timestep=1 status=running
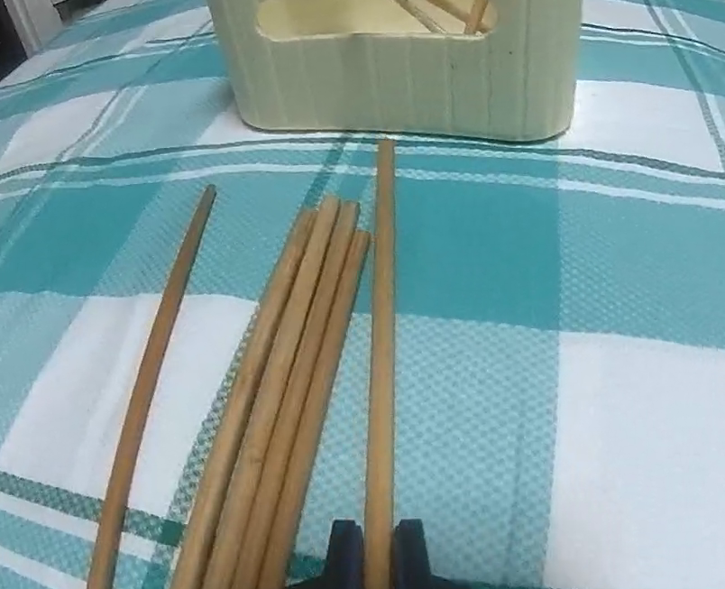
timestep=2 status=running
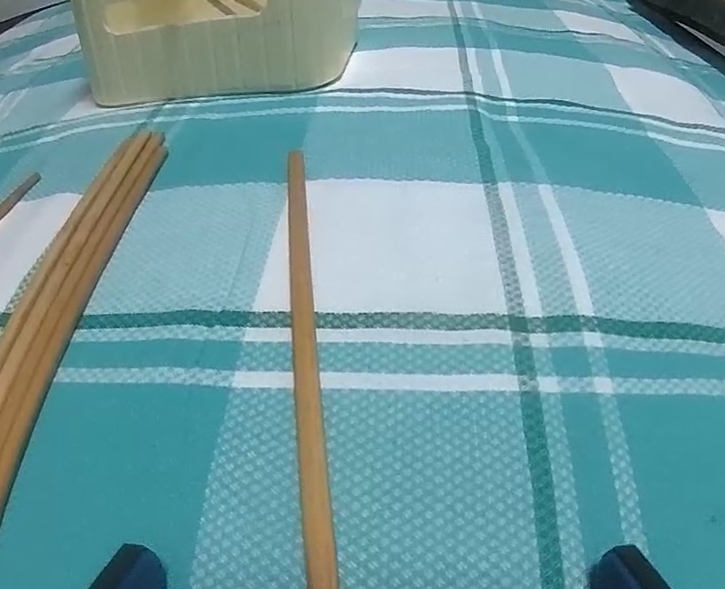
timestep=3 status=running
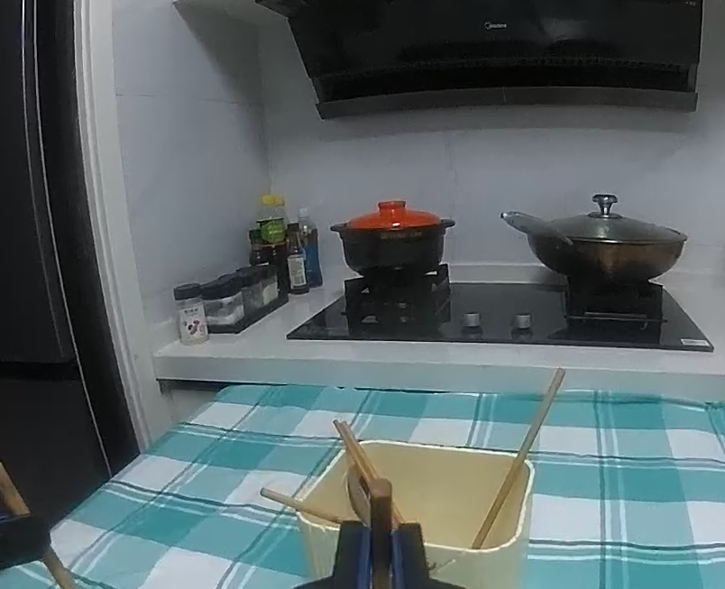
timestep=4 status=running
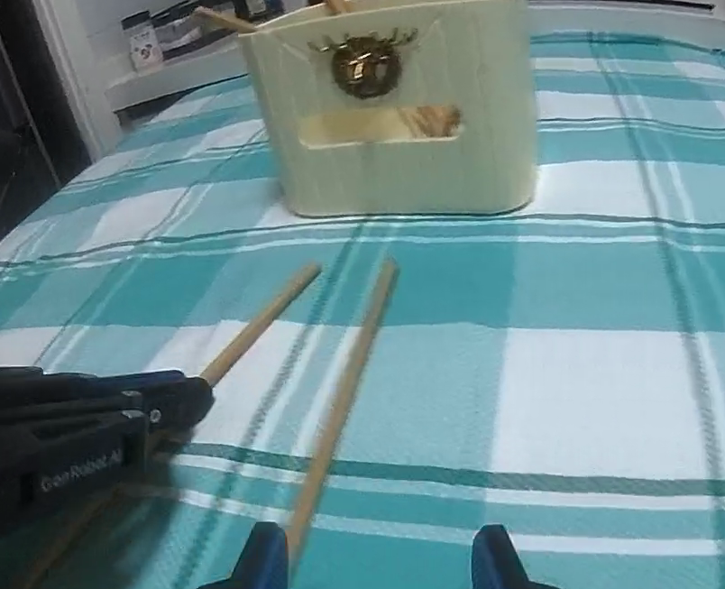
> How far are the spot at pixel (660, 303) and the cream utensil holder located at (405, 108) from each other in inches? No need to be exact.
about 6 in
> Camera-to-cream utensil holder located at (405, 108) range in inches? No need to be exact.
about 11 in
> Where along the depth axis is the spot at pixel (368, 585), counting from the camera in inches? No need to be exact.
about 6 in
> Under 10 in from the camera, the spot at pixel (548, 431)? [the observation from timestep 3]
no
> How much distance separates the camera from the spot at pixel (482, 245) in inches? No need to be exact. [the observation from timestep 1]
about 7 in
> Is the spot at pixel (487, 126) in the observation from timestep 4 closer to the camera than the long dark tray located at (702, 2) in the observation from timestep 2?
yes
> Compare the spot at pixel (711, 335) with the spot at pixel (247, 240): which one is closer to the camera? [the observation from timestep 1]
the spot at pixel (711, 335)
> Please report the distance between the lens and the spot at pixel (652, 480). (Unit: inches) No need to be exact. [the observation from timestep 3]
about 21 in
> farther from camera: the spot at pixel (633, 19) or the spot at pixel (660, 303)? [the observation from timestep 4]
the spot at pixel (633, 19)
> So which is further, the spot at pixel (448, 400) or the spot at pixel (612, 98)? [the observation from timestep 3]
the spot at pixel (612, 98)
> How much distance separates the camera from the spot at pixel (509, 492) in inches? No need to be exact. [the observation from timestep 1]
about 5 in
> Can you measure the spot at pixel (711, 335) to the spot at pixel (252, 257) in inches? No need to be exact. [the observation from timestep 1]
about 6 in
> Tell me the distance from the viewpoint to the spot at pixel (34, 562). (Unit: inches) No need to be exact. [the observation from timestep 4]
about 7 in
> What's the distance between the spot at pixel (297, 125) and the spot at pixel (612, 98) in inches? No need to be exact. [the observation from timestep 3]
about 31 in
